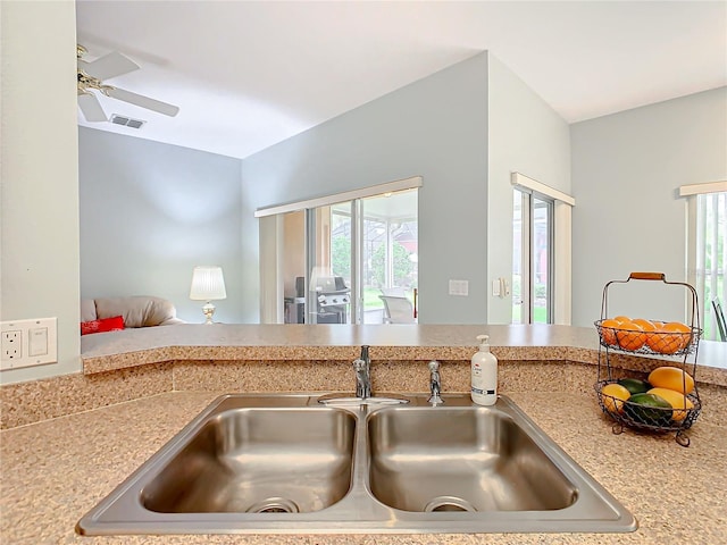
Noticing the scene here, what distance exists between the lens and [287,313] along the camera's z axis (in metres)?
4.56

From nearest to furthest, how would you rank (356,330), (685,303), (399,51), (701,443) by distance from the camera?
(701,443)
(356,330)
(399,51)
(685,303)

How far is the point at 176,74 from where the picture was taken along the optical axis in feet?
9.57

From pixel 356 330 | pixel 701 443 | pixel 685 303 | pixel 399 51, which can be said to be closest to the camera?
pixel 701 443

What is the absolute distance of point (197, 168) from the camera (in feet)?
16.0

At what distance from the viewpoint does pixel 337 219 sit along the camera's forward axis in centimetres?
387

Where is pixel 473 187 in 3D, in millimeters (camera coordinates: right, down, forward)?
(769, -593, 2674)

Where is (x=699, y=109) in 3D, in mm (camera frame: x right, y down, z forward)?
(2768, -1344, 3145)

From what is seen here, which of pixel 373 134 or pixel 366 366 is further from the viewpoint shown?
pixel 373 134

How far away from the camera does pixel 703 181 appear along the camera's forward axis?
3123mm

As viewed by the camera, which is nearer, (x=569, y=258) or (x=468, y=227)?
(x=468, y=227)

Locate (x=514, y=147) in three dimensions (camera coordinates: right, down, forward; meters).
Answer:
(1.15, -0.96, 2.91)

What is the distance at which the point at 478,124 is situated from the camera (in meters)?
2.64

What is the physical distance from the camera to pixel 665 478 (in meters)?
0.64

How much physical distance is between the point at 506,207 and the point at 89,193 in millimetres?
4138

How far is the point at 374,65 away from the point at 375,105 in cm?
58

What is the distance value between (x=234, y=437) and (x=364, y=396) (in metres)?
0.34

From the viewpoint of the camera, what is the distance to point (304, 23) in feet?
7.57

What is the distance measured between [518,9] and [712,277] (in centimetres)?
272

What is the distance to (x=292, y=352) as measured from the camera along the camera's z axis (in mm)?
1066

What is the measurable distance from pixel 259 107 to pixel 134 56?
1.09 metres

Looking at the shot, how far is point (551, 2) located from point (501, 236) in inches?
54.7

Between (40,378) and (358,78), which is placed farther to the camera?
(358,78)
